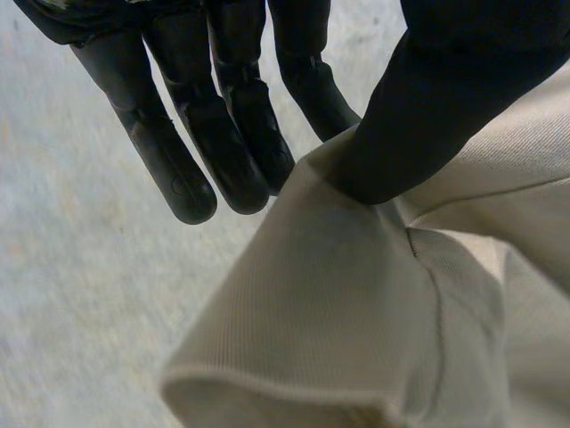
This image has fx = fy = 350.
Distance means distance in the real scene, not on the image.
Straight-line distance, the point at <80, 308> to the point at <224, 259>: 231 millimeters.
Straight-line distance, the point at <95, 167> to the point at <48, 230>: 120 millimeters.
The segment joining the point at <79, 269> and the point at <96, 350> has a length of 127 millimeters.
From the look of it, the point at <79, 269> is 538 millimeters from the camera.
From the look of it, the point at <96, 350> is 529 millimeters from the camera.
The point at <95, 167> appears at a camera distance of 561 millimeters.
